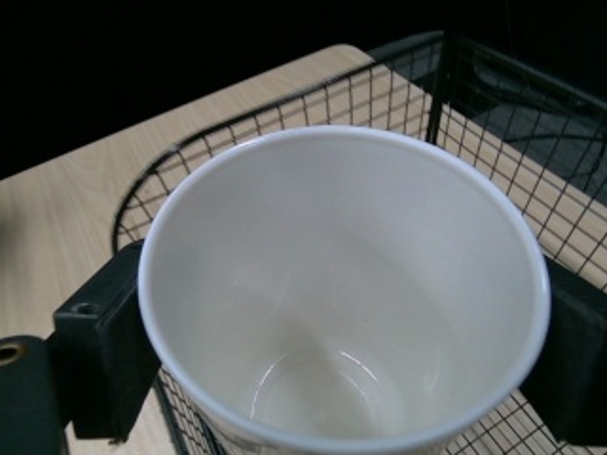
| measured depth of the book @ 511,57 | Book not visible. |
